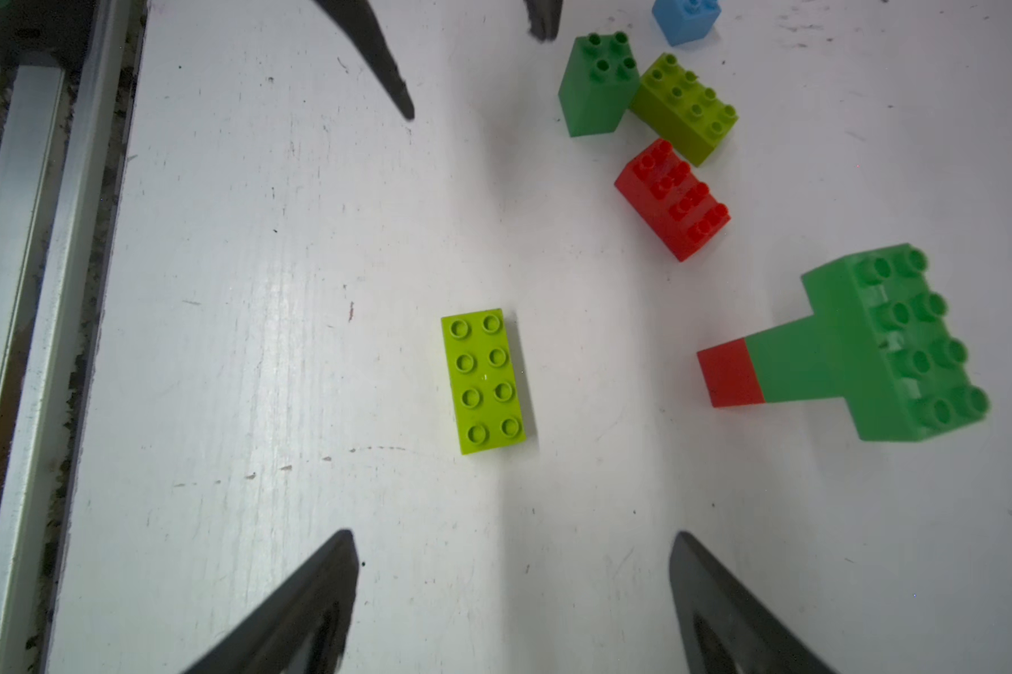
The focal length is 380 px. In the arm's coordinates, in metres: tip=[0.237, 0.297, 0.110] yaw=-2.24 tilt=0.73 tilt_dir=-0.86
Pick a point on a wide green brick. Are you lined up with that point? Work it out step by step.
Wide green brick: at (475, 333)
Going straight down, the gripper lands at: (473, 497)
Error right in the image ≈ -0.003 m
Error up in the image ≈ 0.076 m
Image right, in the arm's axes = (cos(yaw), sin(yaw)) = (cos(-2.24), sin(-2.24)) = (-0.620, -0.784)
Image up, in the arm's axes = (-sin(yaw), cos(yaw)) = (0.784, -0.620)
Move = error right × image right + error up × image up = -0.003 × (-0.620, -0.784) + 0.076 × (0.784, -0.620) = (0.061, -0.045) m
Target = tip + move = (0.237, 0.297) + (0.061, -0.045) = (0.298, 0.252) m
Length of the move = √(0.061² + (-0.045)²) = 0.076 m
Lined up (within 0.02 m)? 0.076 ≥ 0.02, so no
